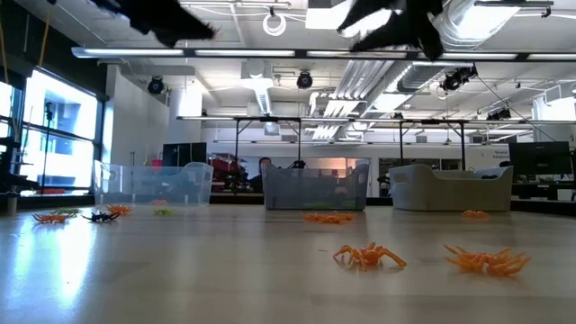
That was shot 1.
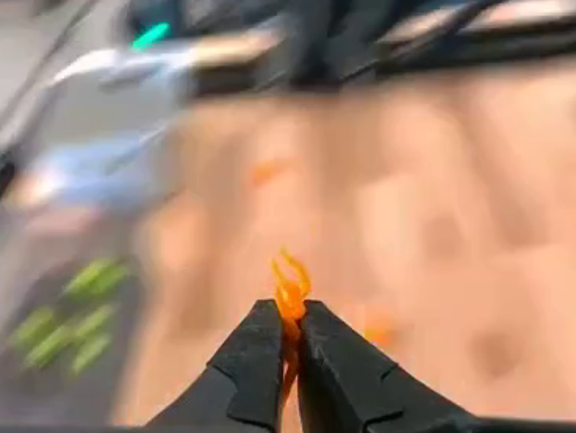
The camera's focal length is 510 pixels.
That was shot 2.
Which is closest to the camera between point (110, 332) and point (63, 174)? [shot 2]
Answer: Point (110, 332)
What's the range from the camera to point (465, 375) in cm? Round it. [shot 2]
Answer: 35 centimeters
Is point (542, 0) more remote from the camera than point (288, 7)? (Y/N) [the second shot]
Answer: Y
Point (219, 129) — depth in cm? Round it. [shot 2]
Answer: 62 centimeters
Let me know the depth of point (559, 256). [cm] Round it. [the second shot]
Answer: 41 centimeters
